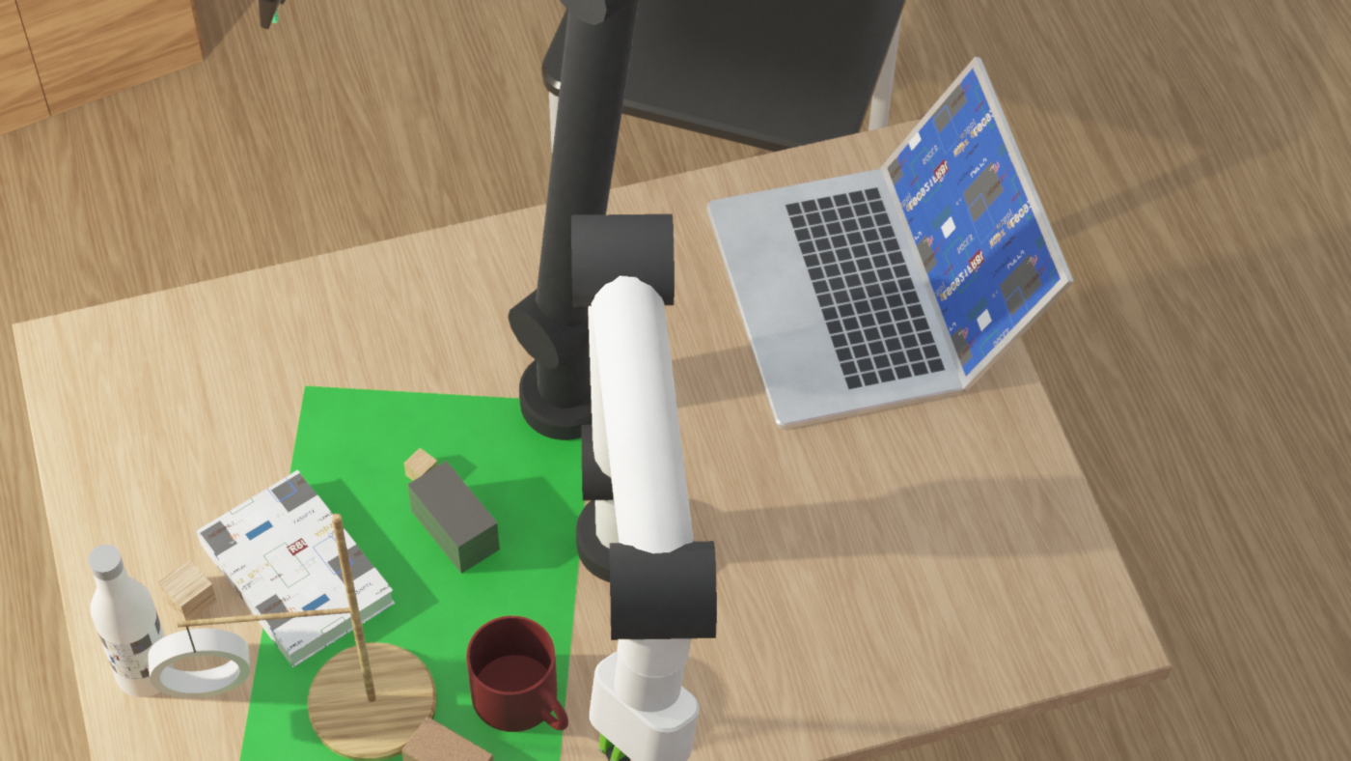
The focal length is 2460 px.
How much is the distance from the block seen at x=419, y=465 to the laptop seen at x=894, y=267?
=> 0.59m
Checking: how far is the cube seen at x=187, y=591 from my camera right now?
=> 2.52m
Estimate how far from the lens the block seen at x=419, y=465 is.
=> 2.63m
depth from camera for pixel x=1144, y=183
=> 3.82m
